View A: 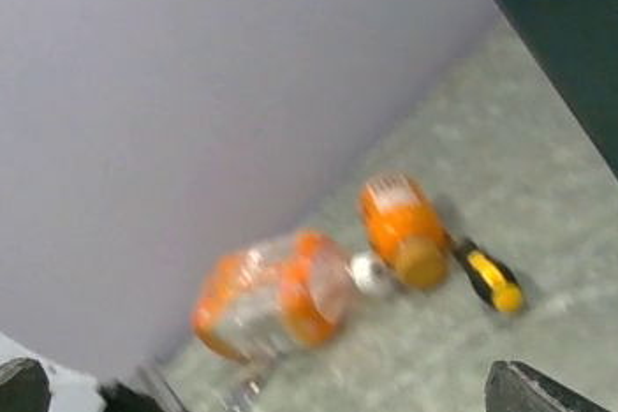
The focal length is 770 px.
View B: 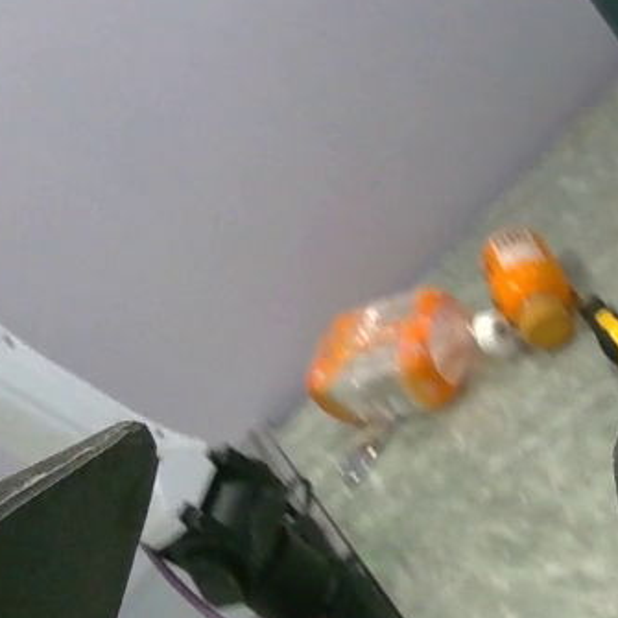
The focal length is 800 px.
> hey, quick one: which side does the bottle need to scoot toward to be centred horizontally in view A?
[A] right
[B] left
B
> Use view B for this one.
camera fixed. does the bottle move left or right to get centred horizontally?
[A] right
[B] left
B
